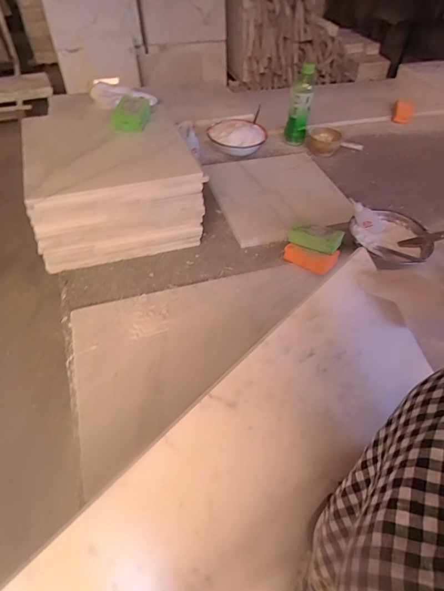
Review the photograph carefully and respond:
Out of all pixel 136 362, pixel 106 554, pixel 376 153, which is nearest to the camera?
pixel 106 554

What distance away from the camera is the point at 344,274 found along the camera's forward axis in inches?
17.53

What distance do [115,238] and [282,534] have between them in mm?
537

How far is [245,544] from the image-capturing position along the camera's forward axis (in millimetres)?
407

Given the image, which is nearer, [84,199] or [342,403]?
[342,403]

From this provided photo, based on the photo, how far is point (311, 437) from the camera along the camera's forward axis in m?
0.443

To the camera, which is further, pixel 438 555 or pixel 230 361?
pixel 230 361

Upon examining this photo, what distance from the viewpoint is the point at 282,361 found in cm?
41.9

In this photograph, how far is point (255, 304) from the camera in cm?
63.7

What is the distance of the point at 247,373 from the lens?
405mm

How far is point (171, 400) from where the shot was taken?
1.710 ft

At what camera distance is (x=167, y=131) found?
732 mm

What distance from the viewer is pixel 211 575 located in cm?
38.9

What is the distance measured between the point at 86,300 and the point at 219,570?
45.0 cm

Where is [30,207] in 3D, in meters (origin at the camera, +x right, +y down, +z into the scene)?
(-0.314, -0.144, 0.567)

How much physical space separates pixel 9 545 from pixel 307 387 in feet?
3.926

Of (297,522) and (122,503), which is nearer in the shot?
(122,503)

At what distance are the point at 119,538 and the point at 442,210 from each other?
3.112 ft

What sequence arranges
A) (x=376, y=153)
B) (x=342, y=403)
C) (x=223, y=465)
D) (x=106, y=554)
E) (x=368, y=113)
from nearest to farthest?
(x=106, y=554) < (x=223, y=465) < (x=342, y=403) < (x=376, y=153) < (x=368, y=113)

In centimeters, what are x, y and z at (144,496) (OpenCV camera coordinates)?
(-8.1, 20.8, 35.8)

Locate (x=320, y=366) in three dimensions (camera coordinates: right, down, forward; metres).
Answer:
(0.126, 0.091, 0.443)

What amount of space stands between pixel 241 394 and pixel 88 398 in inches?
9.37

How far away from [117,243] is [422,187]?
32.26 inches
